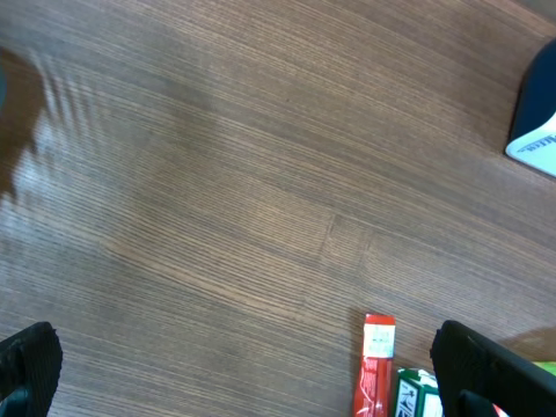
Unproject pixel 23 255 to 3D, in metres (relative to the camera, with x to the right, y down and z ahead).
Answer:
(-0.185, 0.034, 0.258)

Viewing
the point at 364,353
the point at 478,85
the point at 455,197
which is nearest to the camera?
the point at 364,353

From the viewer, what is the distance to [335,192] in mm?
326

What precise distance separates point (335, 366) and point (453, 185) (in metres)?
0.193

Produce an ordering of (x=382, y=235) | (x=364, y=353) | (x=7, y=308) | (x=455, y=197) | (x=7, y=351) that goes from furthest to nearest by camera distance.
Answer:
(x=455, y=197) > (x=382, y=235) > (x=364, y=353) > (x=7, y=308) > (x=7, y=351)

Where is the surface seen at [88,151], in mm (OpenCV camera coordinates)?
(-146, -44, 279)

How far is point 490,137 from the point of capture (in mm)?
374

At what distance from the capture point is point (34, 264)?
259 mm

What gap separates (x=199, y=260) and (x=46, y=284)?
0.112 meters

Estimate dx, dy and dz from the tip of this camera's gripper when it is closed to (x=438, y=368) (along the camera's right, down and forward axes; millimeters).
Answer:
(48, 6, 2)

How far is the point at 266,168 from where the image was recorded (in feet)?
1.027

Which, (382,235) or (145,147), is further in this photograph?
(382,235)

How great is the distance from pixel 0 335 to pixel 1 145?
13.8 cm

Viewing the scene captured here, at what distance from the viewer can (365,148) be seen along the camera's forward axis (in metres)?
0.338

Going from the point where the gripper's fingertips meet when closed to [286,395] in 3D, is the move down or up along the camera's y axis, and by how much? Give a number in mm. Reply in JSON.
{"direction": "down", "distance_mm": 111}

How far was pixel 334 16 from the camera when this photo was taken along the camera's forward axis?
0.348 metres

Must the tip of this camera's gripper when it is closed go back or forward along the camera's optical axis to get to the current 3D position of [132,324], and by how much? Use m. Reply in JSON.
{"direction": "forward", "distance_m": 0.176}

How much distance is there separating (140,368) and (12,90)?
0.761 feet

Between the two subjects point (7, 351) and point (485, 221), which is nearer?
point (7, 351)

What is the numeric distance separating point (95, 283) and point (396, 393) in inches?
9.90

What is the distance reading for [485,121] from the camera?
0.375 metres

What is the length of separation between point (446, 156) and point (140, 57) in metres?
0.284

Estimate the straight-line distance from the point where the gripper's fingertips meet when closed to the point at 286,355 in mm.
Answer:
218

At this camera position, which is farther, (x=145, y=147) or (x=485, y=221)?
(x=485, y=221)

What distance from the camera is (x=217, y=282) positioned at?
291 mm

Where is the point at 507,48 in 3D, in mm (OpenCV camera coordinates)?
(230, -161, 393)

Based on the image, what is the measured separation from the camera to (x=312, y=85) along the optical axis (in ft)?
1.093
